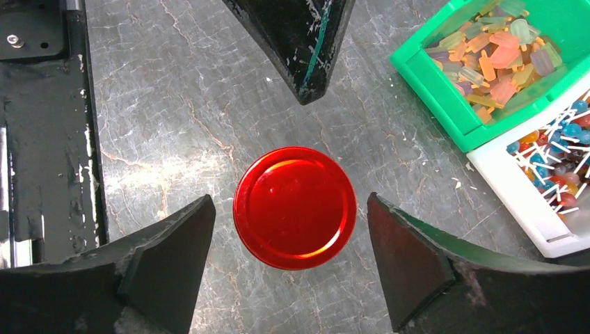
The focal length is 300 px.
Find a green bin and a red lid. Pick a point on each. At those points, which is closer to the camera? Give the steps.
Green bin: pixel (560, 17), depth: about 30.6 cm
Red lid: pixel (293, 198), depth: about 15.0 cm
Comparison: 15.0 < 30.6
Closer to the camera: red lid
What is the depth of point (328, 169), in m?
0.158
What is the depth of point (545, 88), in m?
0.263
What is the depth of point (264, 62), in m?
0.304
